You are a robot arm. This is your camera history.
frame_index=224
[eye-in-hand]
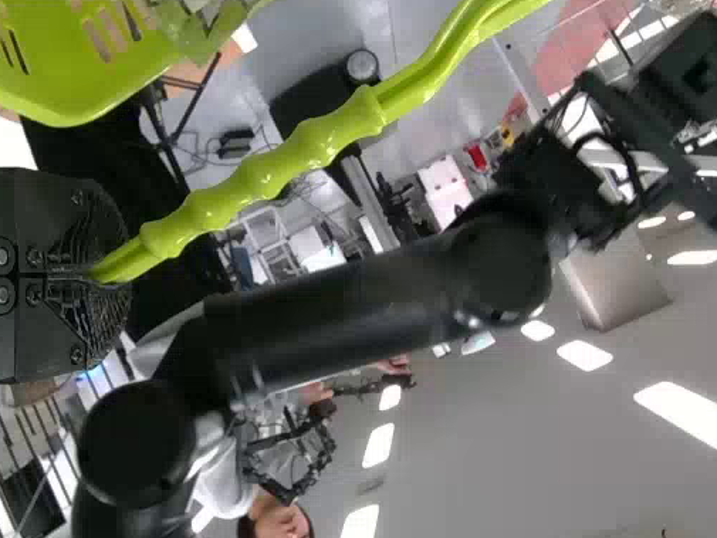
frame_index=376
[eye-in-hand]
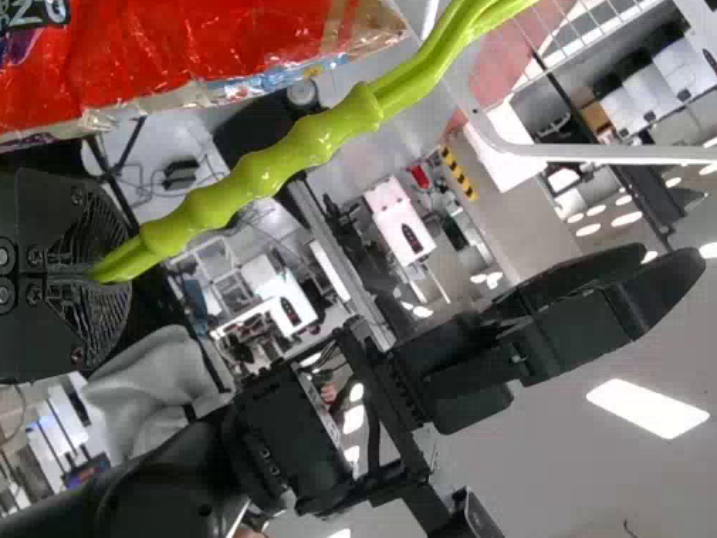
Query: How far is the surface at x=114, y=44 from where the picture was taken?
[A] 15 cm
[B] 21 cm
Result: B
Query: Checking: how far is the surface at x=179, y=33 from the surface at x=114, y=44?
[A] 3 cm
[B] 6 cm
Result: A
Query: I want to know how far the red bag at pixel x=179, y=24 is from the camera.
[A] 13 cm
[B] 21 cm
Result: B
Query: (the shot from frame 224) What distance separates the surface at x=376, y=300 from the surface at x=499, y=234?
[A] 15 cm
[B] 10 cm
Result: B
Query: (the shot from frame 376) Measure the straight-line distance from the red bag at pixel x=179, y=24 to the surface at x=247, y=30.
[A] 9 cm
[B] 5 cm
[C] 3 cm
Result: C
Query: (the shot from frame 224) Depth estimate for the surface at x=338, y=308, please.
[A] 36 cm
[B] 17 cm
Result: A
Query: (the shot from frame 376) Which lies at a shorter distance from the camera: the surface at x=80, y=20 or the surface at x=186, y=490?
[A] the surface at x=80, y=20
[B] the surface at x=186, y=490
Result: A
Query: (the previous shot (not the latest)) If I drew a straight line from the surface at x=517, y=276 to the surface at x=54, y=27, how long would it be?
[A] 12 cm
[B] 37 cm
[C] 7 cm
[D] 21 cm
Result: B
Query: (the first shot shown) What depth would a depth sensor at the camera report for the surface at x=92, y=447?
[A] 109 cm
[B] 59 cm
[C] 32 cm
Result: C
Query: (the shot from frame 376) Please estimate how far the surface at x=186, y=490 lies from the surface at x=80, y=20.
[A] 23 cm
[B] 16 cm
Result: A
